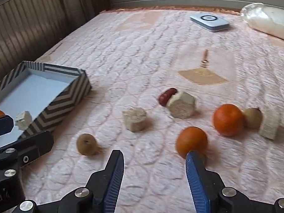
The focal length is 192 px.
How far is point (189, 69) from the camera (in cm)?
29.3
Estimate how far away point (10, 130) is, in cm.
16.2
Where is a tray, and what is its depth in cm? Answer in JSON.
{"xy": [63, 104], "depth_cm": 24.2}
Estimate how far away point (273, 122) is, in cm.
16.7
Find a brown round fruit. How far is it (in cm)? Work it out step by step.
Location: (86, 143)
Endpoints: (81, 134), (92, 155)
Size in the image = sqrt((92 - 81)**2 + (155 - 134)**2) = 24 px
Physical size ~ 2.5 cm
Depth = focal length * physical size / size in the image = 192 * 2.5 / 24 = 20.0 cm
